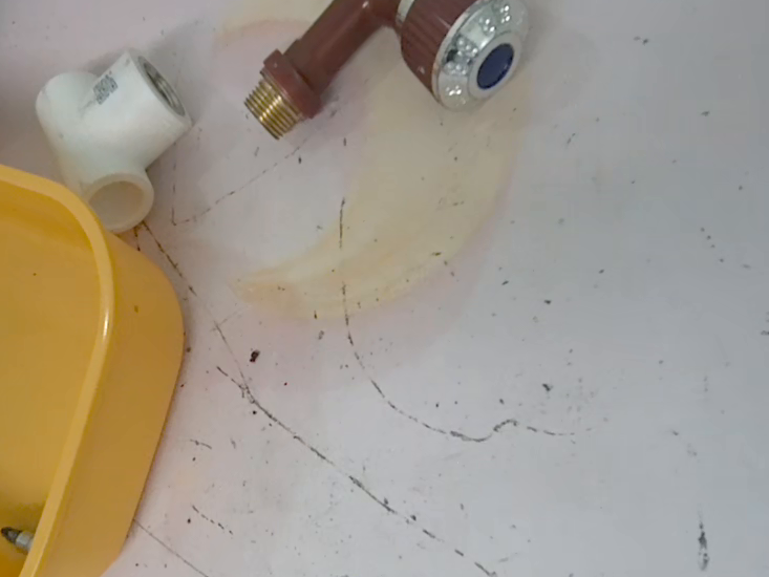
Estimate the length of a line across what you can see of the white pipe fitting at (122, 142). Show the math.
Physical size ≈ 6.0 cm
Edges: (79, 71), (153, 192)
Size in the image = sqrt((153 - 79)^2 + (192 - 71)^2) = 142 px
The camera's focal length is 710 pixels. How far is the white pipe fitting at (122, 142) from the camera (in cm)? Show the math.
Distance = focal length * physical size / size in the image = 710 * 6.0 / 142 = 30.0 cm
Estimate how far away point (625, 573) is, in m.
0.221
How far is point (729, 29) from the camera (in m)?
0.227
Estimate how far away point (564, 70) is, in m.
0.248
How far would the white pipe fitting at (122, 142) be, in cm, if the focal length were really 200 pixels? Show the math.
Distance = focal length * physical size / size in the image = 200 * 6.0 / 142 = 8.5 cm
